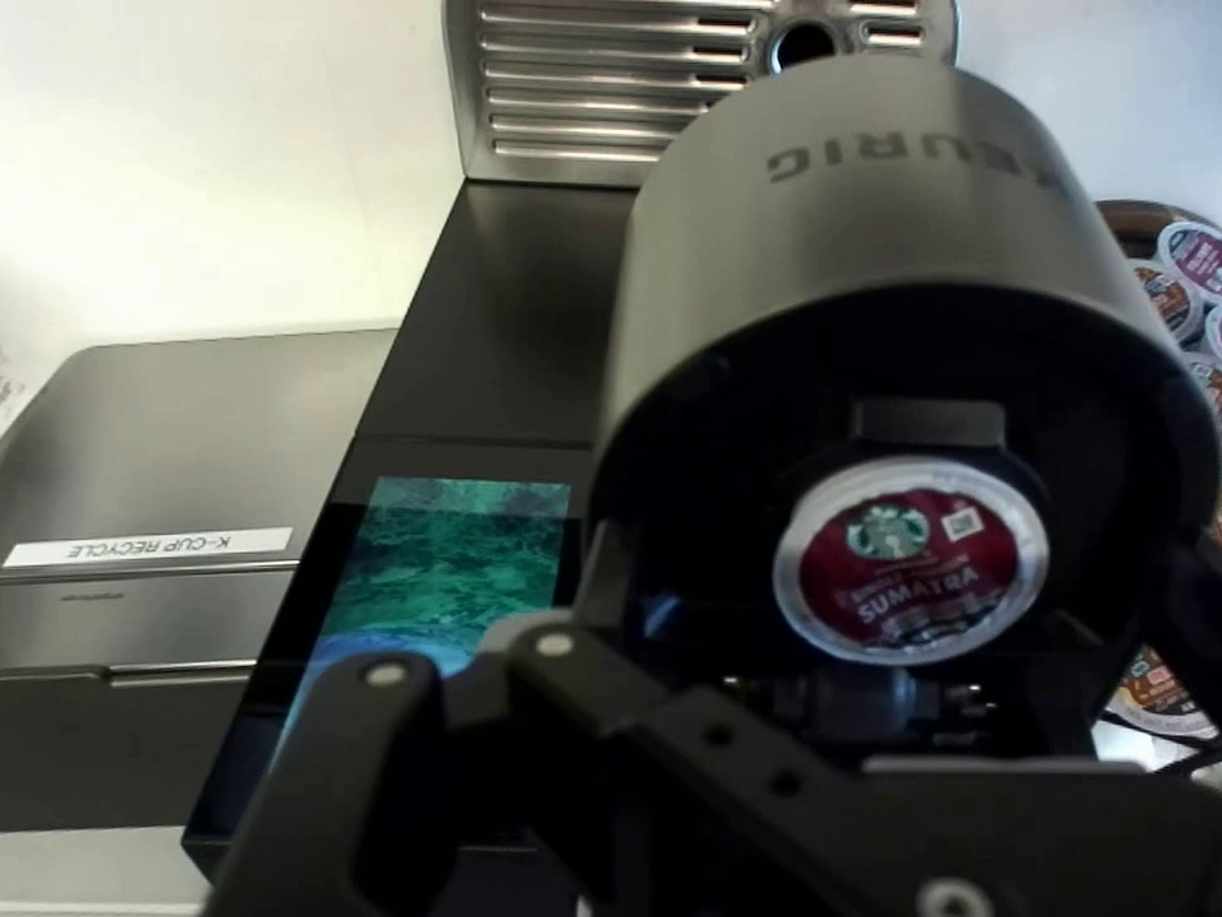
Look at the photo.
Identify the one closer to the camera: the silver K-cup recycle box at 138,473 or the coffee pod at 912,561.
coffee pod

